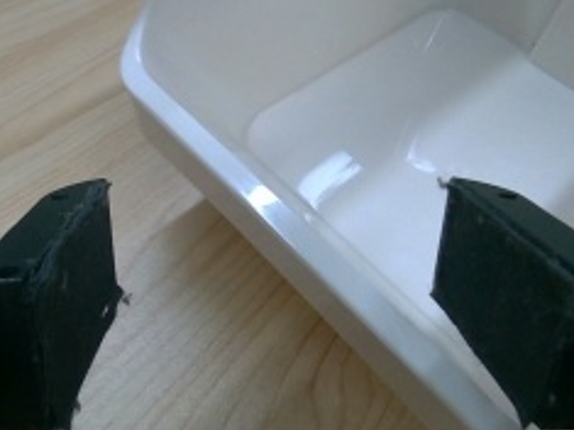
Input: Where in the image do you see a white tray, and how far from the camera (in m)? If something is missing from the image, reply "NOT_FOUND".
Output: (484, 135), 0.202 m
Input: What is the distance between pixel (374, 284) and pixel (150, 404), measured point to point (m)?
Output: 0.075 m
Input: Estimate how far from the lens pixel (20, 213) is. In m, please.
Output: 0.167 m
